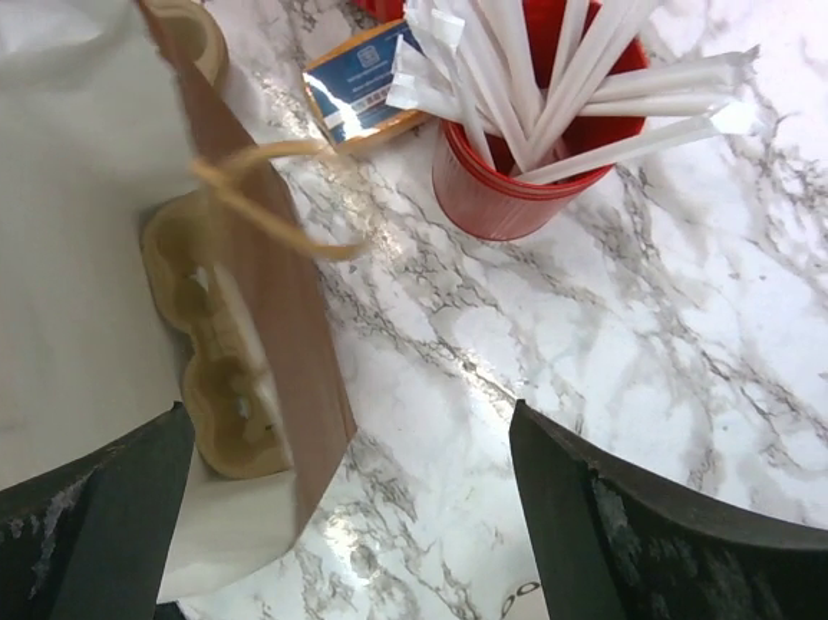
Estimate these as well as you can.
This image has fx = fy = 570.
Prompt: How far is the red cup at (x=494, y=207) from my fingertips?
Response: 9.5 in

